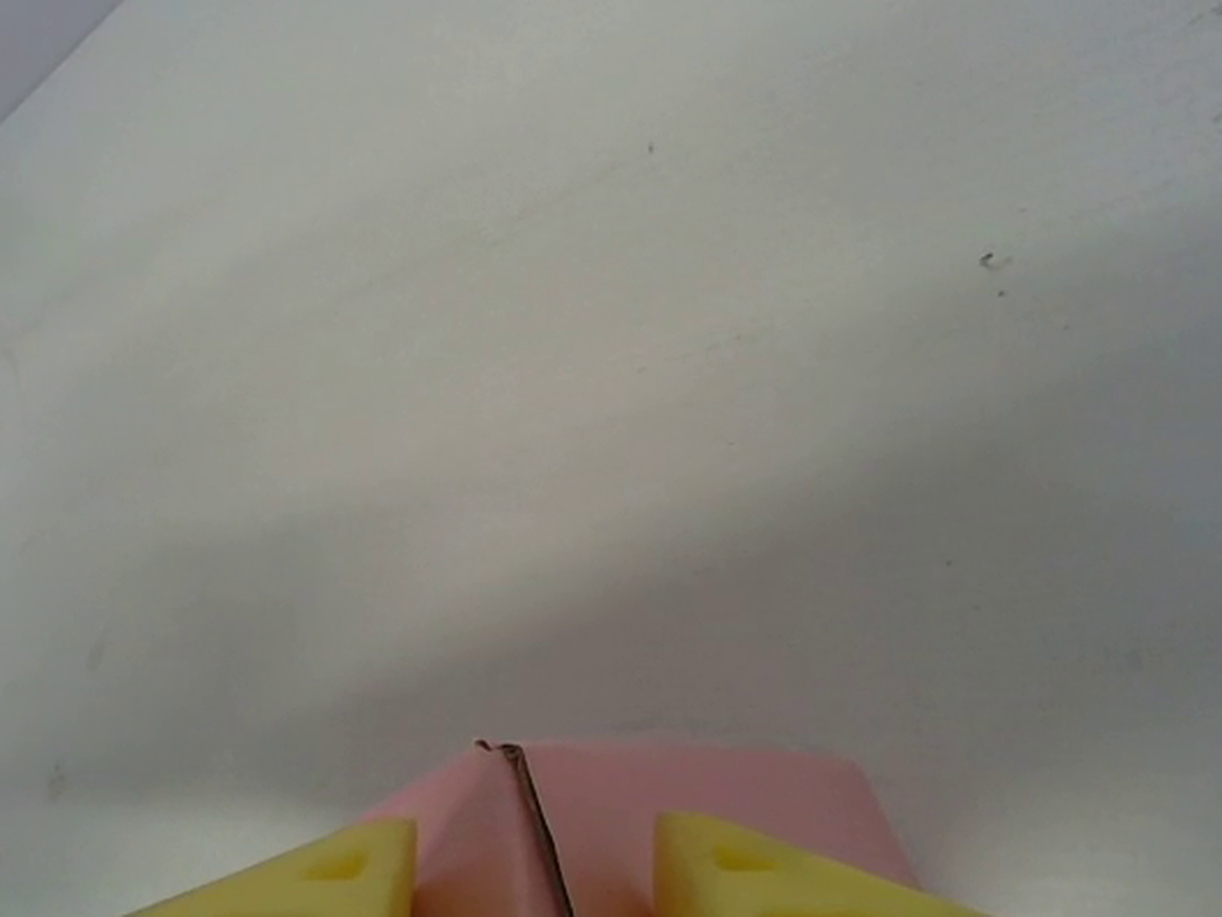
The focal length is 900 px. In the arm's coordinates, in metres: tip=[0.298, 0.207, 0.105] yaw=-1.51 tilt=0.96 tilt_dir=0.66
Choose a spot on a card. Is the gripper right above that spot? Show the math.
Card: pixel (519, 881)
Where the gripper would land: (532, 853)
Gap right in the image ~ 0.003 m
Gap up in the image ~ -0.002 m
Image right, in the arm's axes = (cos(yaw), sin(yaw)) = (cos(-1.51), sin(-1.51)) = (0.061, -0.998)
Image up, in the arm's axes = (-sin(yaw), cos(yaw)) = (0.998, 0.061)
Move = gap right * image right + gap up * image up = 0.003 * (0.061, -0.998) + (-0.002) * (0.998, 0.061) = (-0.002, -0.003) m
New position = tip + move = (0.298, 0.207) + (-0.002, -0.003) = (0.296, 0.204) m
Length of the move = sqrt((-0.002)**2 + (-0.003)**2) = 0.004 m
Lined up (within 0.02 m)? 0.004 < 0.02, so yes
